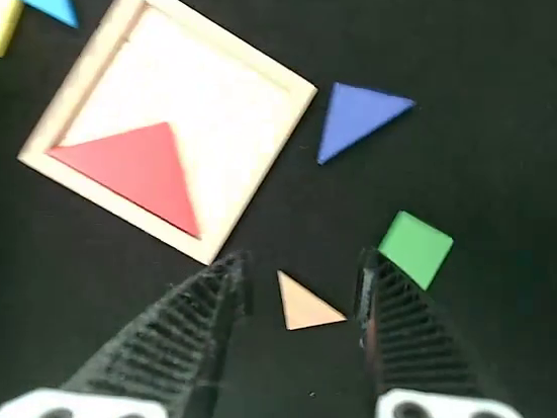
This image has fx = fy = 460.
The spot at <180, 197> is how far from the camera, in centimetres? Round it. 27
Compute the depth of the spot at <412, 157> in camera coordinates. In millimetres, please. 277
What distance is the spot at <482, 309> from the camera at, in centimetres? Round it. 29
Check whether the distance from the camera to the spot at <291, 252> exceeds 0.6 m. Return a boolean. False
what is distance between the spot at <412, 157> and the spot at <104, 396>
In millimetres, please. 235
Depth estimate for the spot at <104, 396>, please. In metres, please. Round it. 0.08
